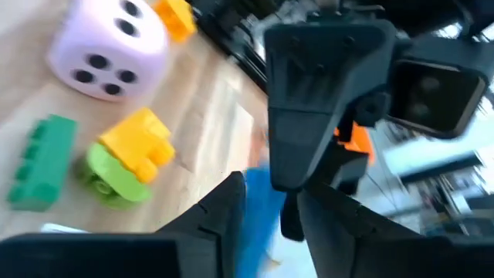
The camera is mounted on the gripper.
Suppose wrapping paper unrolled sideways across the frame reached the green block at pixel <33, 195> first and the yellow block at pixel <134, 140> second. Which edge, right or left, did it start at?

left

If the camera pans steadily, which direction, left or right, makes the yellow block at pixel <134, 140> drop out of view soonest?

right

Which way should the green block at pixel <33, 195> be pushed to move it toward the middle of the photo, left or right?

right

